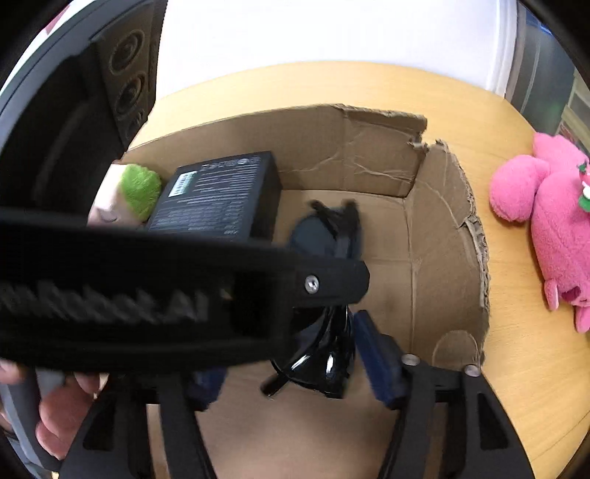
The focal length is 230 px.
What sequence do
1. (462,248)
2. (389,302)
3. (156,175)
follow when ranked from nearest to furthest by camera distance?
(462,248) < (389,302) < (156,175)

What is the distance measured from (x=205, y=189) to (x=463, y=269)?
16.6cm

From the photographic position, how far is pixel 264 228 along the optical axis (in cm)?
15.7

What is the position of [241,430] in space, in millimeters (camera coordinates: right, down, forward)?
(-36, 116, 115)

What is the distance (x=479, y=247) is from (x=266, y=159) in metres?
0.145

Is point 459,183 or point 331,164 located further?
point 331,164

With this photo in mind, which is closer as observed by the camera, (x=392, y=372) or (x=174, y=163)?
(x=392, y=372)

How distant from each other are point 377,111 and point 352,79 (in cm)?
33.2

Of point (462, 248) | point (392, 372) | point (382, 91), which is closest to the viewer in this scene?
point (392, 372)

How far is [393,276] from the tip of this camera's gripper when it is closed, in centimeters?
7.3

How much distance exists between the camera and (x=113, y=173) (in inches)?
6.21

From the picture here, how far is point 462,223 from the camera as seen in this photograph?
0.089 metres

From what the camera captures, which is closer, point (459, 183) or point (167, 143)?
point (459, 183)

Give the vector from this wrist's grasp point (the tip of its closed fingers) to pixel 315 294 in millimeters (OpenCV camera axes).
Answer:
(5, -23, -52)

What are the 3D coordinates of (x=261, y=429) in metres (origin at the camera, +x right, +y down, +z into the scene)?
(-0.022, 0.112, 0.115)

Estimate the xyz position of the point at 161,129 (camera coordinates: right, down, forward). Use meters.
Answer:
(-0.271, -0.257, 0.346)

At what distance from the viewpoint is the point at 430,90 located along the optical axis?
29.5cm

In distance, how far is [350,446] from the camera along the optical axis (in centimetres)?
10.2

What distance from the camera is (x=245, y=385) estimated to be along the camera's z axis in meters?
0.130

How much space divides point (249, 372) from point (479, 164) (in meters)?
0.325

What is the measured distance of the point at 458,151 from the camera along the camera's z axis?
0.208 metres

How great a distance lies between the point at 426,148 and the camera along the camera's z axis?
125mm

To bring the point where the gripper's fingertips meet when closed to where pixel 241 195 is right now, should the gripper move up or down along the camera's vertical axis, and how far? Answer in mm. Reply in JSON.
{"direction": "up", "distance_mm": 76}

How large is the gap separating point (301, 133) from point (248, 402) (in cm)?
18.6

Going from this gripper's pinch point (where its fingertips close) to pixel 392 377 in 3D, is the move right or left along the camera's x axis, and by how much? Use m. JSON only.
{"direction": "right", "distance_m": 0.031}

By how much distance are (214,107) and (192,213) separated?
1.075 ft

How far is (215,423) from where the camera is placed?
0.119 m
